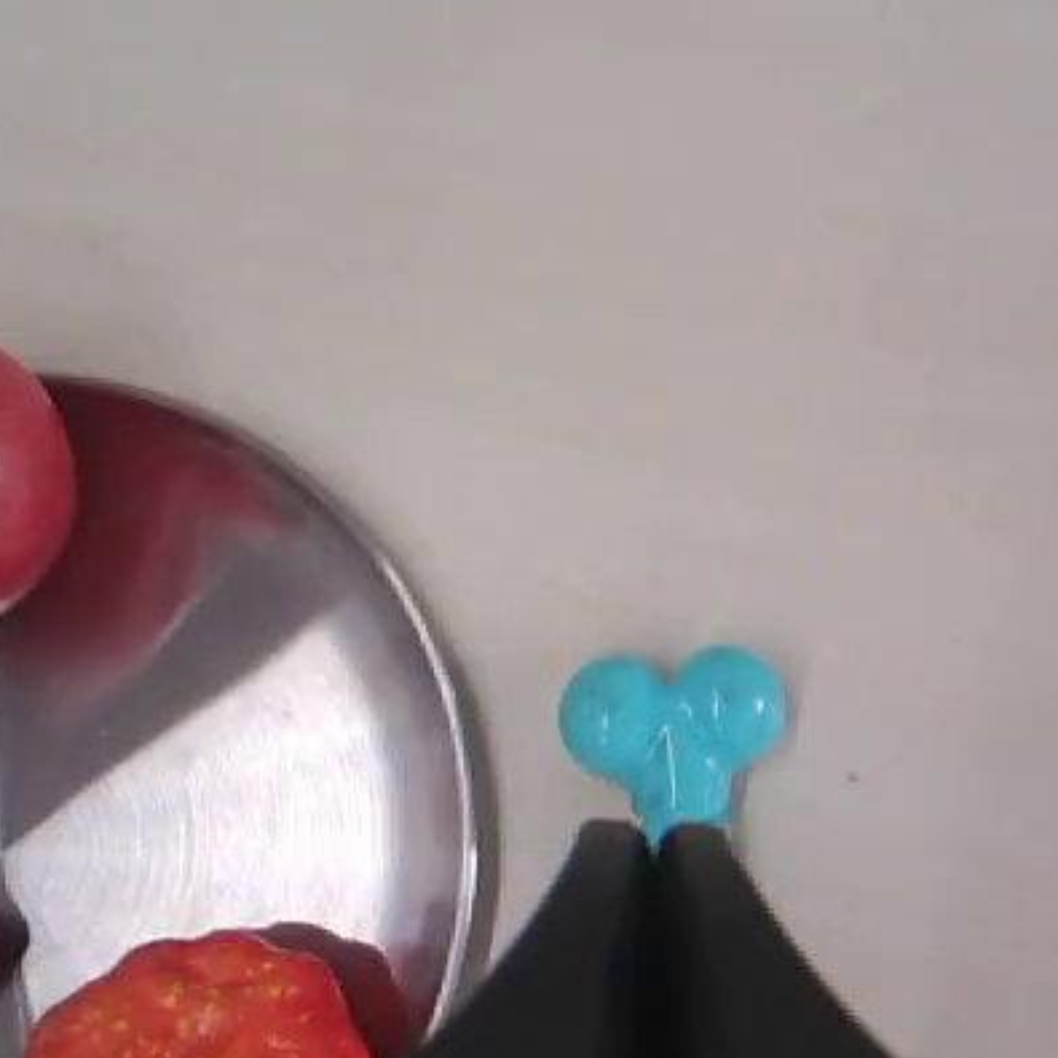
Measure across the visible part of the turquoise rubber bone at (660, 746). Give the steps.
Physical size ≈ 5.5 cm
Endpoints: (574, 755), (782, 735)
Size in the image = √((782 − 574)² + (755 − 735)²) = 209 px
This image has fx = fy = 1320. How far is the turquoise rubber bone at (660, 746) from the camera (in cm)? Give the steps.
Distance from the camera = focal length × physical size / size in the image = 1320 × 5.5 / 209 = 34.7 cm
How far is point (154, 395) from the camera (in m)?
0.378
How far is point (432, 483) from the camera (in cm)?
38.7
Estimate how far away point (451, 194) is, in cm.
40.4
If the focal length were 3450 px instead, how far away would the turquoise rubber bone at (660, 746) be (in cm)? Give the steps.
Distance from the camera = focal length × physical size / size in the image = 3450 × 5.5 / 209 = 90.8 cm
